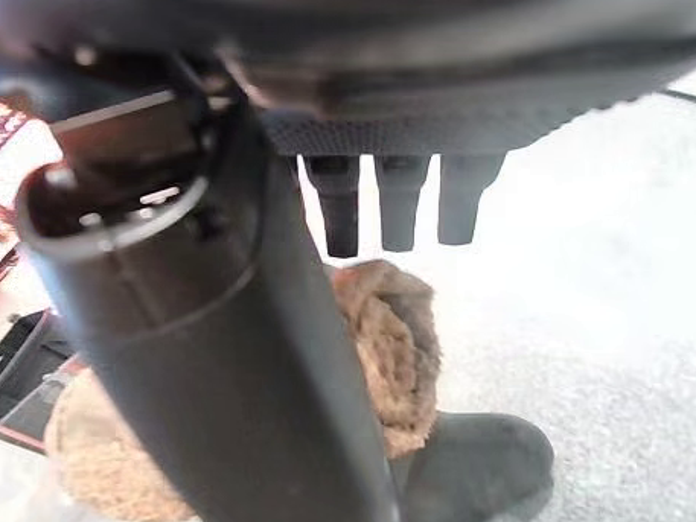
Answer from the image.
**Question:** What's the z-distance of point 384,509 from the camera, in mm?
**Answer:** approximately 99 mm

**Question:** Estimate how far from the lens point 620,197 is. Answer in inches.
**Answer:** approximately 24.2 in

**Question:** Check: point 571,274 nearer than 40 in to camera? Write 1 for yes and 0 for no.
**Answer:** 1

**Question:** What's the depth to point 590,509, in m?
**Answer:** approximately 0.390 m

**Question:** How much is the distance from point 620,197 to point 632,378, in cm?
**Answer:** approximately 27.7 cm

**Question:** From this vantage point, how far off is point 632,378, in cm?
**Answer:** approximately 44.2 cm

